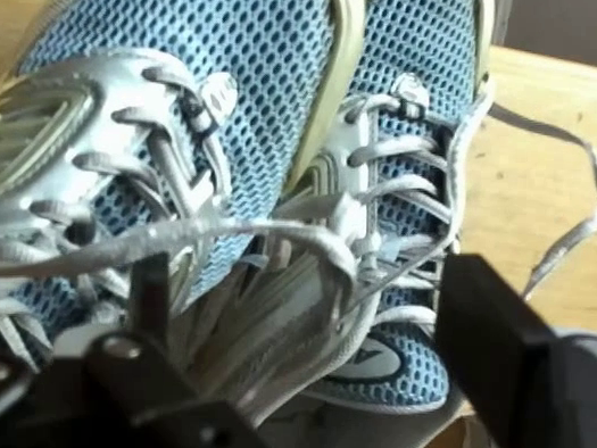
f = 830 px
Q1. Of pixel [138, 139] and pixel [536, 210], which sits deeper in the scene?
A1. pixel [536, 210]

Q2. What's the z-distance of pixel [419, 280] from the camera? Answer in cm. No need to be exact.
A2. 29

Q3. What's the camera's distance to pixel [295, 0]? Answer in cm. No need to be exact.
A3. 24

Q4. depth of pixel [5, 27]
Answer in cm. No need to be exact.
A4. 30

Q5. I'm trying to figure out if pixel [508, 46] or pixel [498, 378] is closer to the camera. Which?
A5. pixel [498, 378]

